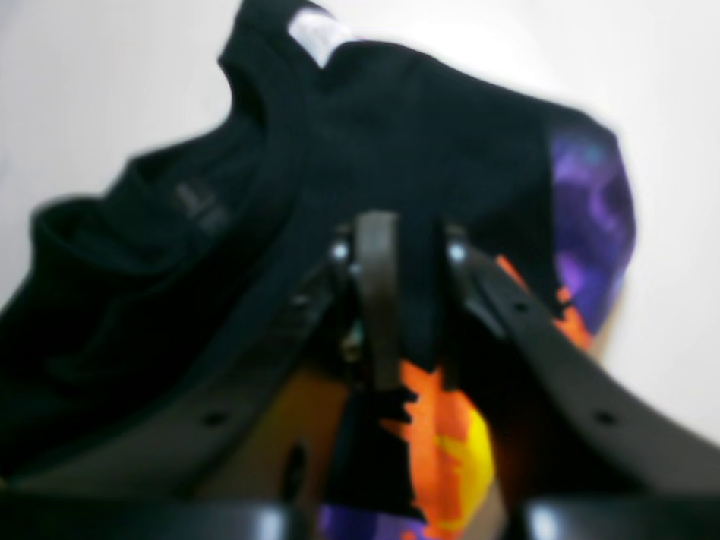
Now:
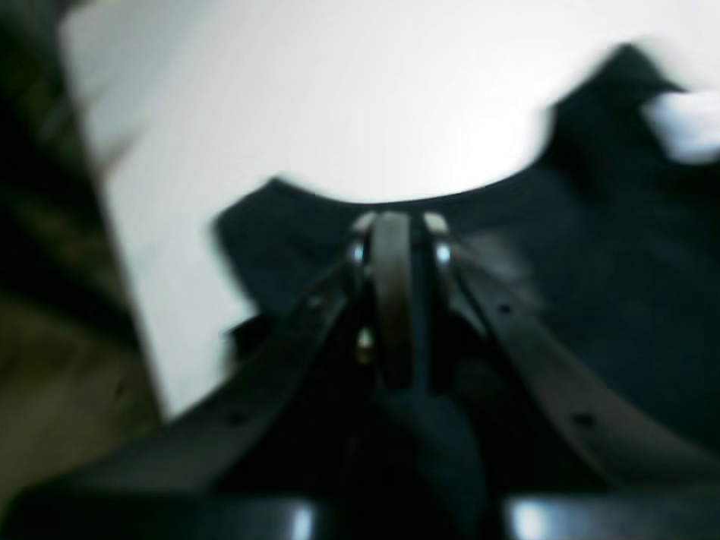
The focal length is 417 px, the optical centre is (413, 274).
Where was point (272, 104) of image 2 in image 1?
[97, 78]
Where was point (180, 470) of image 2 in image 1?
on the gripper
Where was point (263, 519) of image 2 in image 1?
on the gripper
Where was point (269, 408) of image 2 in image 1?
on the gripper
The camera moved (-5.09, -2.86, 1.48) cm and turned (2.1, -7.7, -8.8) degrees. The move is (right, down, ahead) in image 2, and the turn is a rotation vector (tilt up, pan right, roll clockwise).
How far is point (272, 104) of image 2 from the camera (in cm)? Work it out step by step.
Match in image 1: (97, 78)
Lens distortion: small
With the camera's turn undone = (97, 78) rotated by (-2.1, 7.7, 8.8) degrees = (210, 74)
Shift in x = 210 − 272 = -62 px
Pixels from centre = 210 − 413 = -203 px
Depth = (focal length × move right − pixels from centre × move ahead) ÷ shift = (417 × (-5.09) − (-203) × 1.48) ÷ (-62) = (-2122.53 − (-300.44)) ÷ (-62) = -1822.09 ÷ (-62) = 29.4 cm
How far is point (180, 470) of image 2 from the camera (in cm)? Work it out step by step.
Match in image 1: it moves with the camera, so can't triangulate
Estimated depth ≈ 4.8 cm
